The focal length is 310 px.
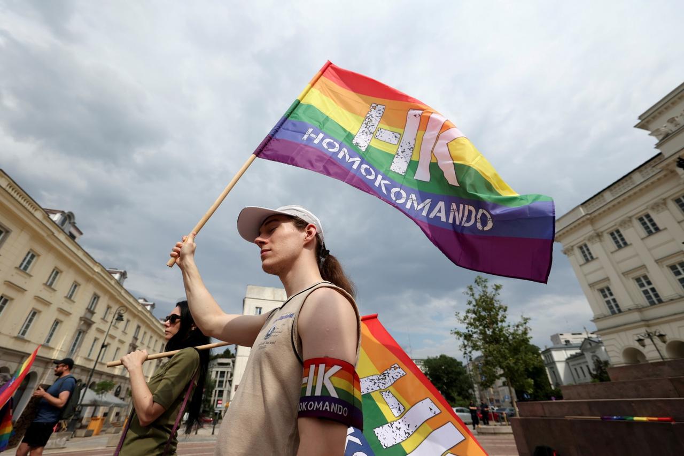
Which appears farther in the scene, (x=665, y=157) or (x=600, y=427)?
(x=665, y=157)

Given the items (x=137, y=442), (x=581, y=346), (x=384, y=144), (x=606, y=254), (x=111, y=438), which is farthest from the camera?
(x=581, y=346)

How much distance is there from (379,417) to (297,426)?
1.66 metres

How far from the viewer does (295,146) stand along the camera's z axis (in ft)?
11.8

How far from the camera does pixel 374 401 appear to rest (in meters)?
2.52

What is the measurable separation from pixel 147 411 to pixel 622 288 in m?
30.7

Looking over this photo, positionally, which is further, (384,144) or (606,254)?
(606,254)

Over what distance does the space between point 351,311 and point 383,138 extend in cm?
309

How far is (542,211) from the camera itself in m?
2.82

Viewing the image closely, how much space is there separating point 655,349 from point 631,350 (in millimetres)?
2144

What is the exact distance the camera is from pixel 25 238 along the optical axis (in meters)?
18.6

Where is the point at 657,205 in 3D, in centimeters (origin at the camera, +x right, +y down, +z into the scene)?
(2204, -157, 2148)

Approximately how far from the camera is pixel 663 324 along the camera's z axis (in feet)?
65.7

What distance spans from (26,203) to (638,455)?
27137 millimetres

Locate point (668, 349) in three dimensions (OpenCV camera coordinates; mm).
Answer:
(21178, 7896, 19938)

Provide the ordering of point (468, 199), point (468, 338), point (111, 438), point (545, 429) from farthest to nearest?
1. point (468, 338)
2. point (111, 438)
3. point (545, 429)
4. point (468, 199)

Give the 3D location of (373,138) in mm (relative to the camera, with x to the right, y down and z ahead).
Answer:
(401, -1132, 3879)

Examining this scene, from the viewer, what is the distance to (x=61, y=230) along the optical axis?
21297mm

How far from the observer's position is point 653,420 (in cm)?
393

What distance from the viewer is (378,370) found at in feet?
8.82

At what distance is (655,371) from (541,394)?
179 ft

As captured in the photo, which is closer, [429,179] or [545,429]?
[429,179]

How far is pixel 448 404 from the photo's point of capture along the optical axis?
2602 mm
